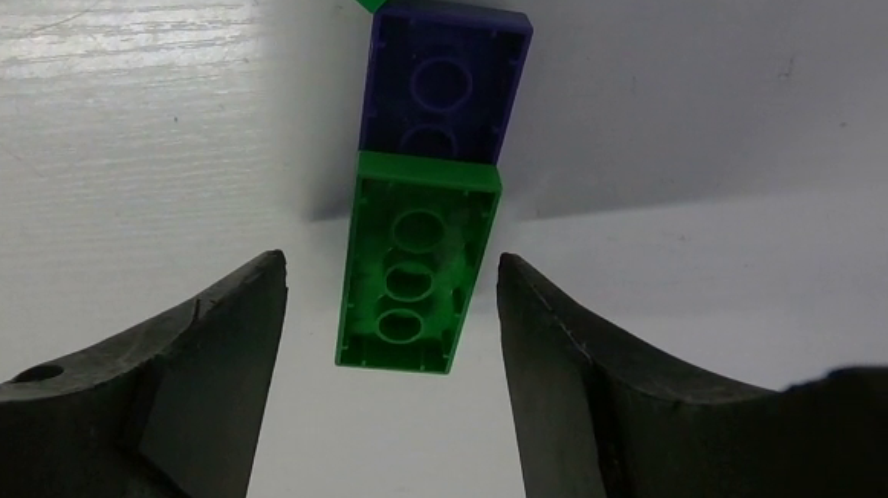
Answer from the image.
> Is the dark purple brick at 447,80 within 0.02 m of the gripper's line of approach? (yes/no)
no
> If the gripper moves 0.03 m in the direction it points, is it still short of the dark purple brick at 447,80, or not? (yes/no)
no
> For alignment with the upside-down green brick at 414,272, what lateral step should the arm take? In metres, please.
0.006 m right
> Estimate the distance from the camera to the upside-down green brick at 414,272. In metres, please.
0.150 m
